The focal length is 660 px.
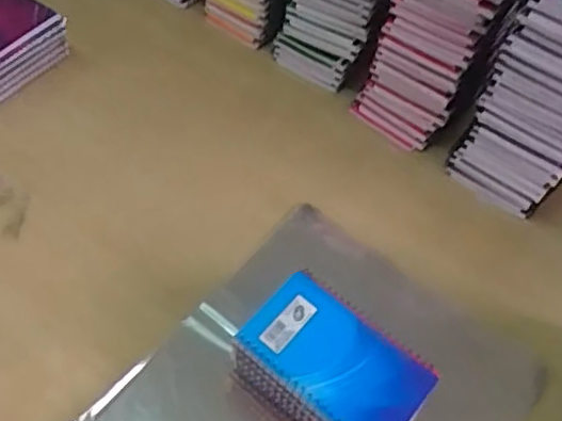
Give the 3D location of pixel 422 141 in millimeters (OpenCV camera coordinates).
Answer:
(154, -78, 747)

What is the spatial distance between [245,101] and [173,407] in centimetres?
36.5

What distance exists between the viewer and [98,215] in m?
0.642

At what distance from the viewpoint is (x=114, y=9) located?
0.866m

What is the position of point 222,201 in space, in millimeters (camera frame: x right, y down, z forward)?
(-60, -9, 662)

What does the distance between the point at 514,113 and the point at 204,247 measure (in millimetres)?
311

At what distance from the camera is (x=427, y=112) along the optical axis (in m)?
0.725

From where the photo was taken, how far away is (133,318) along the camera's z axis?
576 mm

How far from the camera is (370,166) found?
709 millimetres

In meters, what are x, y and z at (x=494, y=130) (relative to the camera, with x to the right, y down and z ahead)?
(0.204, -0.079, 0.665)

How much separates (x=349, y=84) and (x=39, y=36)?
366 millimetres

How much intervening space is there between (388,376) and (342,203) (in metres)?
0.214

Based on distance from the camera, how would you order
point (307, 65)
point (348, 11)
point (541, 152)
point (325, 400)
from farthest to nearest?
point (307, 65), point (348, 11), point (541, 152), point (325, 400)

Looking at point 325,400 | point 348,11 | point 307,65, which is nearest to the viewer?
point 325,400

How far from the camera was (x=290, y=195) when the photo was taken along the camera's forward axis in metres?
0.677

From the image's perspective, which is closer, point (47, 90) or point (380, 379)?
point (380, 379)

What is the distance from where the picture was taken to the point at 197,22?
84.3cm

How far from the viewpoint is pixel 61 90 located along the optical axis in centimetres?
74.3

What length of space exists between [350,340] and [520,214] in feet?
0.941

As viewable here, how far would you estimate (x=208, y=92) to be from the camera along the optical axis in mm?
766

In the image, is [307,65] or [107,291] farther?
[307,65]

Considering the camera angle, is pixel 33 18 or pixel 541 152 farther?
pixel 33 18

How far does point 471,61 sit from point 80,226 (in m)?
0.412
